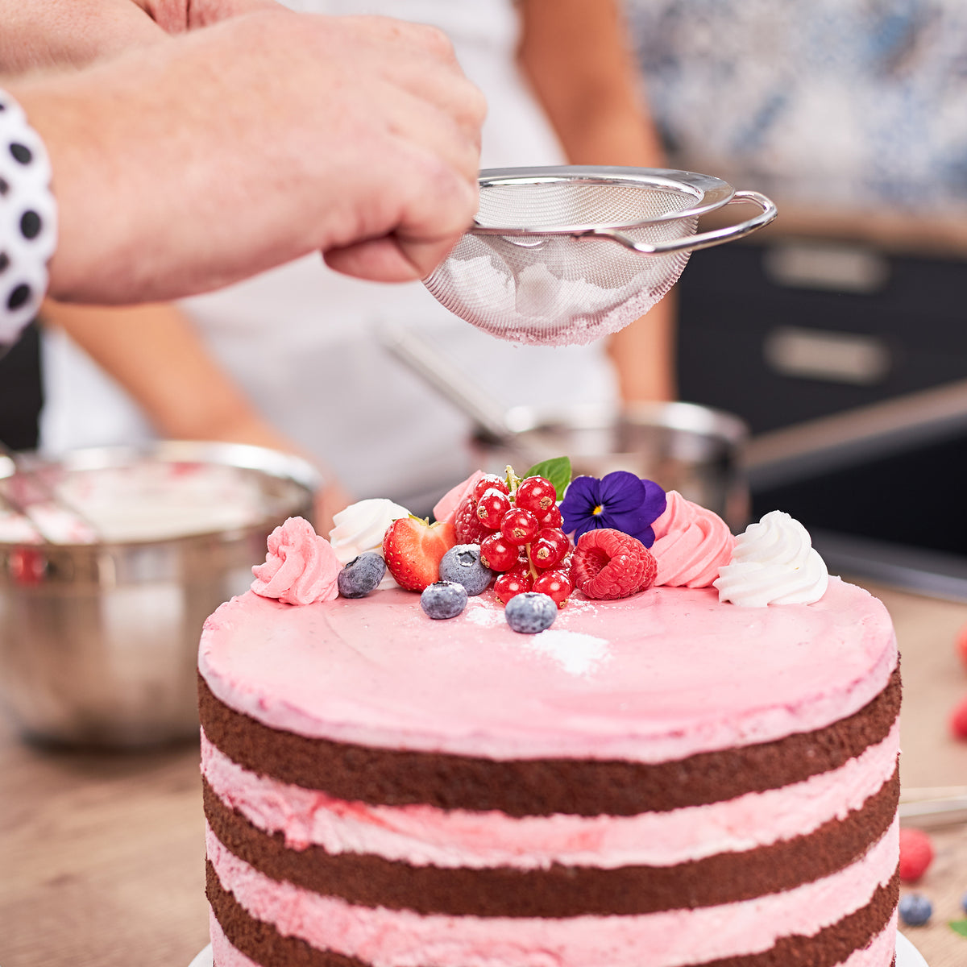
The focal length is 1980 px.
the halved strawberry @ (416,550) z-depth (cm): 57.8
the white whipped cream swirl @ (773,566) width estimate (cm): 3.1
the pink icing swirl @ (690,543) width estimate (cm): 2.9
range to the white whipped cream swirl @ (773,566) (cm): 56.6
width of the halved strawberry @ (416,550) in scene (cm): 2.2
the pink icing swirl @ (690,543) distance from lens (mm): 582
